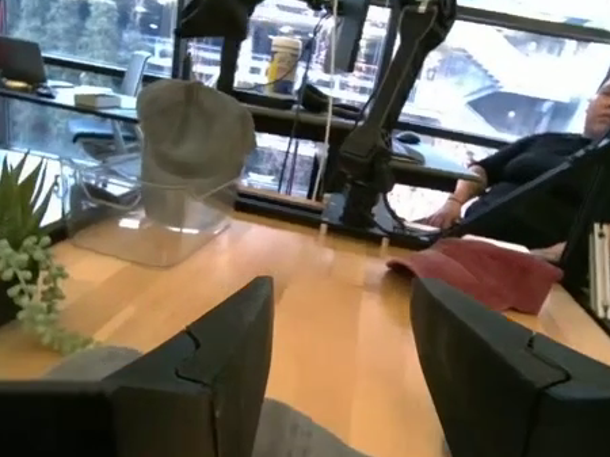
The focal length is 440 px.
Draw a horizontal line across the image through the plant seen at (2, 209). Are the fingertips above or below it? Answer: In the image, the fingertips are below the plant seen at (2, 209).
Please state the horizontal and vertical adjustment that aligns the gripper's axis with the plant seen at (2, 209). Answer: It's 25.6 cm to the left and 5.9 cm down in the gripper's frame.
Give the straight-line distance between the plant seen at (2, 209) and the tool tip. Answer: The plant seen at (2, 209) is 36.3 cm away.
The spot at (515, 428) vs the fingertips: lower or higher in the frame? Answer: In the frame, the spot at (515, 428) appears lower than the fingertips.
